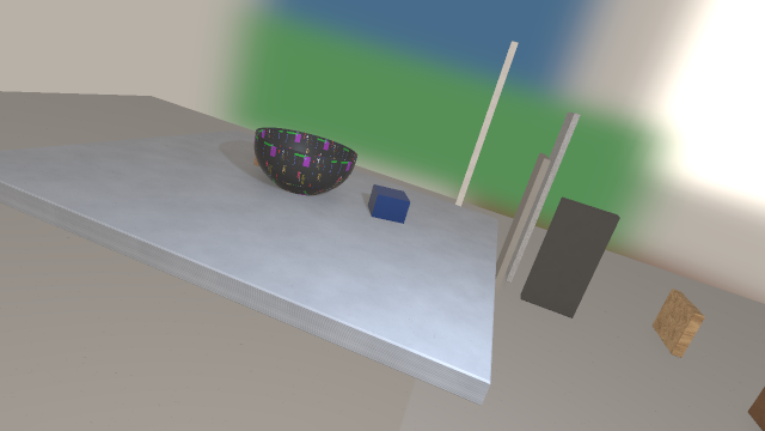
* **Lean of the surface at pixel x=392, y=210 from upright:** 0°
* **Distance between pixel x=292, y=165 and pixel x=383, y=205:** 176 mm
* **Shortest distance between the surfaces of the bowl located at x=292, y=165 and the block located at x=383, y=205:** 48 mm
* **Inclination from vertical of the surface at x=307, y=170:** 13°
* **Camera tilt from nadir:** 72°
